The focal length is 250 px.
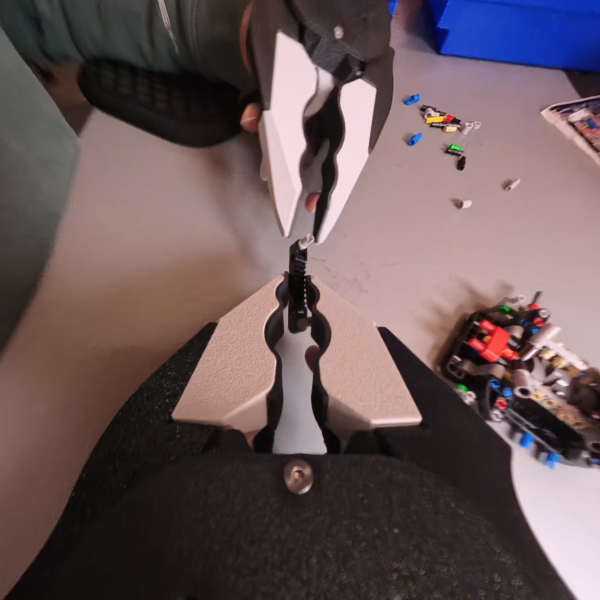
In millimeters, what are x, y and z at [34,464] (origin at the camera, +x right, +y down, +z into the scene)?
(-151, 94, 143)

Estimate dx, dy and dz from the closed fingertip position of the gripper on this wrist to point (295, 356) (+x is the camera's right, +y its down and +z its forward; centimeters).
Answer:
(-0.3, 5.3, 2.1)

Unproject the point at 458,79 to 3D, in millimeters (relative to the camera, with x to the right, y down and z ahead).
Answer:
(199, -275, 315)

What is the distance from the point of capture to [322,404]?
73 millimetres

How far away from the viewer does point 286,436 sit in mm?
154

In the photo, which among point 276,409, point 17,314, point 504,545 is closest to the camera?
point 504,545

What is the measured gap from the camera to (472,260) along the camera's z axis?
0.692 feet

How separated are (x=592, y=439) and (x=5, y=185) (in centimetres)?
37.9

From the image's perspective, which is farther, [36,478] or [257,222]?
[257,222]

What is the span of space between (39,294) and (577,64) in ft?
2.11

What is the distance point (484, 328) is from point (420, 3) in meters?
0.53

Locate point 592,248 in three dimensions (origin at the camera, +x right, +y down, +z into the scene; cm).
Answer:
(25.7, -4.5, 22.1)

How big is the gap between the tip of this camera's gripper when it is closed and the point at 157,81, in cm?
27.1

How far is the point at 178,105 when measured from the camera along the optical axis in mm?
239

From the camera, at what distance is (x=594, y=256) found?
218mm

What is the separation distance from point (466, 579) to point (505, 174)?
328mm

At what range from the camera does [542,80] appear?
1.060ft

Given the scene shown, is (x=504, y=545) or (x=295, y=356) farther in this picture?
(x=295, y=356)

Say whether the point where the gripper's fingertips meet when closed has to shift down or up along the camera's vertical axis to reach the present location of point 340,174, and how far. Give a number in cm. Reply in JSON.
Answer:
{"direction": "up", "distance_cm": 6.1}

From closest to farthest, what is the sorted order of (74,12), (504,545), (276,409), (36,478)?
(504,545) < (276,409) < (36,478) < (74,12)

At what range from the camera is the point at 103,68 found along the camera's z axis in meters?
0.26

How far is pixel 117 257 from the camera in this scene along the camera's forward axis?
0.20 m

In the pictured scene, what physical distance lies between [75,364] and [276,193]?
0.556 feet

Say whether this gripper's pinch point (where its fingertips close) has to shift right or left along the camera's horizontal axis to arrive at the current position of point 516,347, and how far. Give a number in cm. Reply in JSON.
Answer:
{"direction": "right", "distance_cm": 13.4}

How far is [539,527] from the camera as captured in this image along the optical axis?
0.14 meters

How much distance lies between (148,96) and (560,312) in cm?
40.6

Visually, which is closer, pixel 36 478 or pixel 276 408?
pixel 276 408
